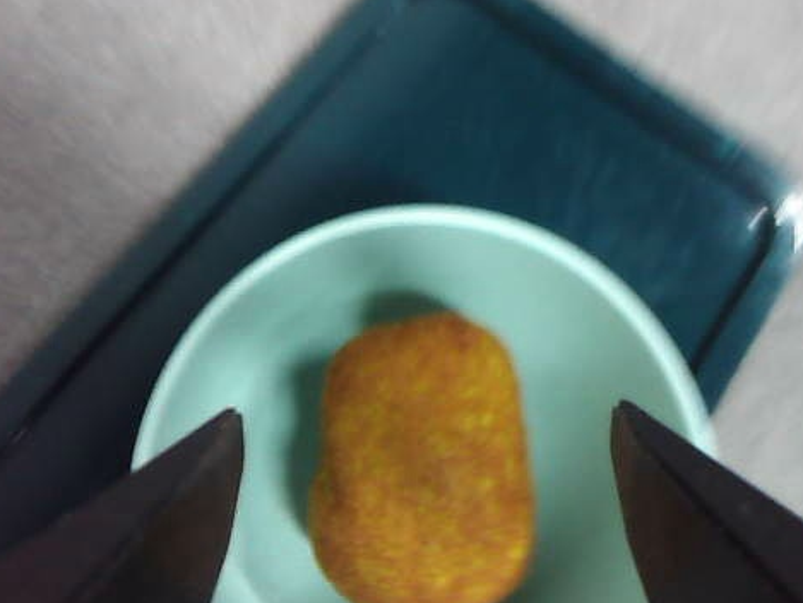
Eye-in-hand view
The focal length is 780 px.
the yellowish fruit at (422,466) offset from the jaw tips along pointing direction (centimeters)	4
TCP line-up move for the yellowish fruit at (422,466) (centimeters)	0 left, then 4 down
